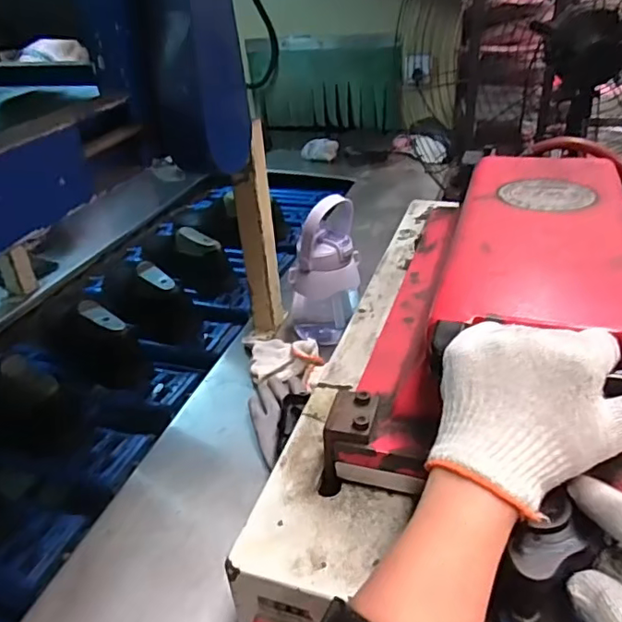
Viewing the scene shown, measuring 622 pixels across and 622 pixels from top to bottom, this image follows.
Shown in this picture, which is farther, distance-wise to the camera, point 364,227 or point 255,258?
point 364,227

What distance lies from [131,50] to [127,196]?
1395 mm

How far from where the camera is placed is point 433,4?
5.409 ft

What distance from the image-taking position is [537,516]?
307mm

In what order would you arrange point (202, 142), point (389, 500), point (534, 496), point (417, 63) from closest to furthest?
point (534, 496) → point (389, 500) → point (202, 142) → point (417, 63)

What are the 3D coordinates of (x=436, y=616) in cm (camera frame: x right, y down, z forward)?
(6.1, 14.8, 27.0)

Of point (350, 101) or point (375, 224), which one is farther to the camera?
point (350, 101)

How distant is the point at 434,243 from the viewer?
28.45 inches

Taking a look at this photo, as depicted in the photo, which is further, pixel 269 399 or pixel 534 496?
pixel 269 399

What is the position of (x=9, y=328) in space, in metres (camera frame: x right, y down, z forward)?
(-0.558, 0.032, 1.033)

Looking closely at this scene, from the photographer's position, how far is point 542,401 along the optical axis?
31.8 centimetres

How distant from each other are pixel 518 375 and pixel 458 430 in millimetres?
48

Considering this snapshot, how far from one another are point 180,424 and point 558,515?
53.6 centimetres

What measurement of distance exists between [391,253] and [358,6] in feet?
4.51

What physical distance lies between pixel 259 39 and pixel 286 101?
0.743 feet

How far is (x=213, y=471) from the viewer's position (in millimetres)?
681

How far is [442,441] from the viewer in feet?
1.12

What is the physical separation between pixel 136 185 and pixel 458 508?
1863 millimetres

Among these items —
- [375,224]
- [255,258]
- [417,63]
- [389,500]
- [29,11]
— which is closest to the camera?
[389,500]

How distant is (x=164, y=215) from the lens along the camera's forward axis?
1474mm

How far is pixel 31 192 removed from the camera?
47.6cm

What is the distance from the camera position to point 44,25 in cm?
69.6

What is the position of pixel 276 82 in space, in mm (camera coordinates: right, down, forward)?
(-128, -844, 2061)
